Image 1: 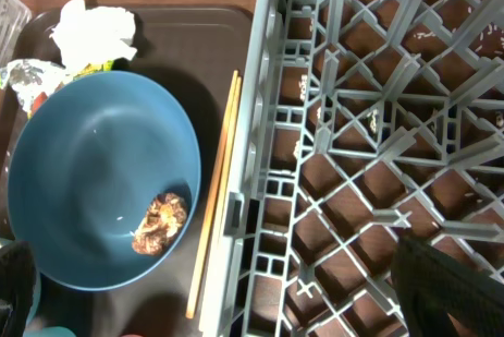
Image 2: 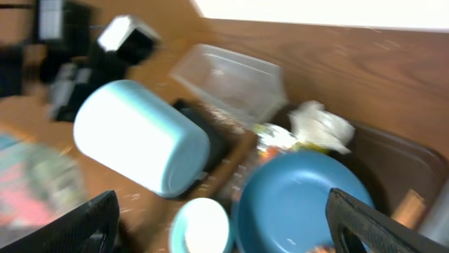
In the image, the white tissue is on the right.
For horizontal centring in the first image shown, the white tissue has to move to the right.
